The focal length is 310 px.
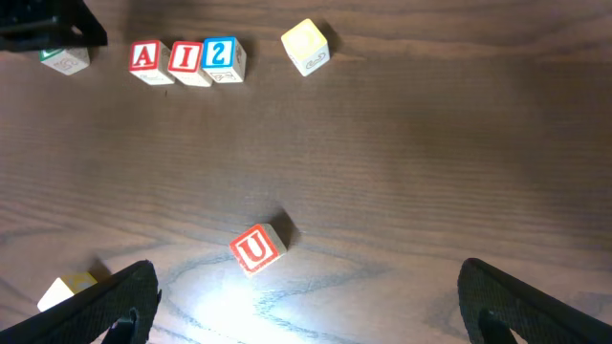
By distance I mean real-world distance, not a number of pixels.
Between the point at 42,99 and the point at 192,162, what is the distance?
7.81 inches

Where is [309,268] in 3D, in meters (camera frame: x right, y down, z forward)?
(0.005, 0.082, 0.260)

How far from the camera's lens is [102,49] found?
0.333 metres

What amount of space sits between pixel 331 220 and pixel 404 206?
0.062 m

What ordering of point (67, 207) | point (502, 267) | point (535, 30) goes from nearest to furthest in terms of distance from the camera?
point (502, 267), point (535, 30), point (67, 207)

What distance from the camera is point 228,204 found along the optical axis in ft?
0.922

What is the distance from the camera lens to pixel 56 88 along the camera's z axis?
1.100 feet

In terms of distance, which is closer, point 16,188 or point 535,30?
point 535,30

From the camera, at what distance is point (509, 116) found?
252 millimetres

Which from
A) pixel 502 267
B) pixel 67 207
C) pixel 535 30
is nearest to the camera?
pixel 502 267

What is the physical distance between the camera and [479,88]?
259mm

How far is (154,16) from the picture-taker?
1.078ft

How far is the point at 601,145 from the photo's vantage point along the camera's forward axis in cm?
23.7

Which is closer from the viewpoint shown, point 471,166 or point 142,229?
point 471,166

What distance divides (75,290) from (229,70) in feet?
0.769

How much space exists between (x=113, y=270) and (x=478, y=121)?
353mm

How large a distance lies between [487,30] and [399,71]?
82 mm

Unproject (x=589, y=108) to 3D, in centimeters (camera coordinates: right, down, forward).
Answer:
(22.6, -4.9, 24.3)

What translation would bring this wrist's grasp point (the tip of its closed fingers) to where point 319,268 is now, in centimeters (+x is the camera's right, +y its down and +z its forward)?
(1.4, 4.6, 16.4)

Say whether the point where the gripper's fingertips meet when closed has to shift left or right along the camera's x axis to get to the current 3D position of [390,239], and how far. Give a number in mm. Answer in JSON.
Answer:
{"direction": "right", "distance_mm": 72}

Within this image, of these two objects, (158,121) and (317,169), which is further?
(158,121)

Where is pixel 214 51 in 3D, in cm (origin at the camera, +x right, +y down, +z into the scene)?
(-7.8, -10.5, 27.2)

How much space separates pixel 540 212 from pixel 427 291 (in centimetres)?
10.6

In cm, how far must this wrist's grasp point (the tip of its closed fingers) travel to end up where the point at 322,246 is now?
17.0

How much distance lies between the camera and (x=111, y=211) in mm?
300

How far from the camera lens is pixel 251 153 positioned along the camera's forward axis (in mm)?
285

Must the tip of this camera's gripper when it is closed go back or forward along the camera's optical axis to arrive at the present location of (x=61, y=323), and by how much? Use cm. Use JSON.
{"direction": "back", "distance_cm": 3.1}
